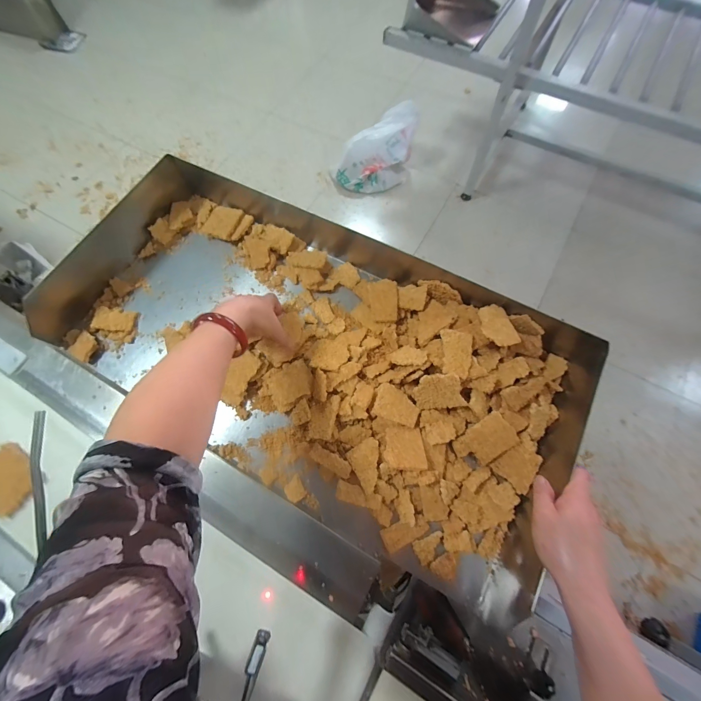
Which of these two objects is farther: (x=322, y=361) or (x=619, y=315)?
(x=619, y=315)

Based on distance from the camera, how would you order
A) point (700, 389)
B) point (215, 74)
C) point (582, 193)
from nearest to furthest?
point (700, 389)
point (582, 193)
point (215, 74)

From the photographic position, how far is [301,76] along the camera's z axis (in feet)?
6.15

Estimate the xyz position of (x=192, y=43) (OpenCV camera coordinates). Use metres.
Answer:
(-0.973, -1.894, 1.918)

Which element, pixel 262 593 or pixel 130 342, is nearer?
pixel 262 593

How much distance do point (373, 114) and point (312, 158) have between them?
491mm

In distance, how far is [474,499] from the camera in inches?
17.65

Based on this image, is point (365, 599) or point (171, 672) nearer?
point (171, 672)

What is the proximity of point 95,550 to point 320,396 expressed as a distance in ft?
1.04

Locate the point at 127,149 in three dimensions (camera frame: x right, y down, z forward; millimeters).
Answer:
(-1214, -1096, 1691)

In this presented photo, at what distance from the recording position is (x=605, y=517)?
1.09 m

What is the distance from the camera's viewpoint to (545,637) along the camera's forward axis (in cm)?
39.7

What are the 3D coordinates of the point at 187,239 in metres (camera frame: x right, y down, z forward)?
(-0.329, -0.224, 0.628)

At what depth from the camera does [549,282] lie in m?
1.54

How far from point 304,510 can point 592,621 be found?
338 mm

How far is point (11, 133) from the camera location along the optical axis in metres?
1.75

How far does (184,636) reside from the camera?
175mm

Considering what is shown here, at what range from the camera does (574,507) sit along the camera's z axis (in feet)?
1.13

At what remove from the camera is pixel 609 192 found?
1431 mm

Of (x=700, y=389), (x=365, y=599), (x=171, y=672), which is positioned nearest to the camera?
(x=171, y=672)

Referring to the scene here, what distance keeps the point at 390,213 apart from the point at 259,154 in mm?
798

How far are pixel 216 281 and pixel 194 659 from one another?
21.46 inches

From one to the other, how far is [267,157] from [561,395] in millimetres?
1795
